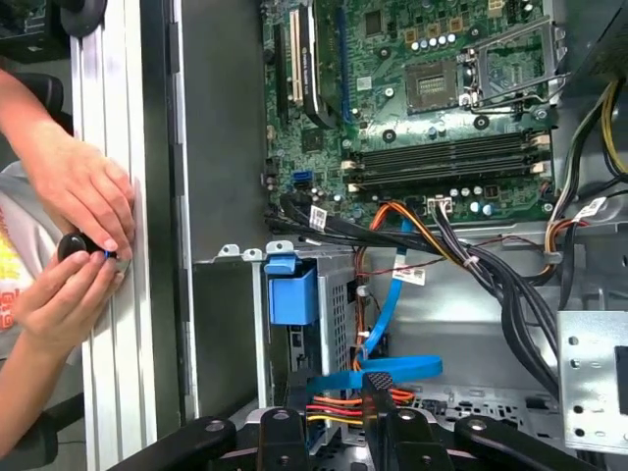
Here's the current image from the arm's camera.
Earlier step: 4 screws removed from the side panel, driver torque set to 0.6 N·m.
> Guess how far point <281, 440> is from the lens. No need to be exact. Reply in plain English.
Seen from the camera, point <281, 440> lies at a depth of 10 cm.
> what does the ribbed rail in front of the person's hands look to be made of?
Metal, probably aluminium
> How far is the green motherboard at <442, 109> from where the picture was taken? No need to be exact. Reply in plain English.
The distance between the lens and the green motherboard at <442, 109> is 33 cm.
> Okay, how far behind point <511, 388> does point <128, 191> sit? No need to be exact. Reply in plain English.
With point <511, 388> set to zero depth, point <128, 191> sits at 13 cm.
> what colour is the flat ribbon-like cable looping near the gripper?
The flat cable is blue.
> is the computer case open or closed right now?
It's open, with the insides exposed.
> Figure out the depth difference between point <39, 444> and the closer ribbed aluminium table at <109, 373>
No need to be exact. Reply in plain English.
Point <39, 444> is farther from the camera than the ribbed aluminium table at <109, 373> by 11 cm.
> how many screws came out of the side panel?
4 screws
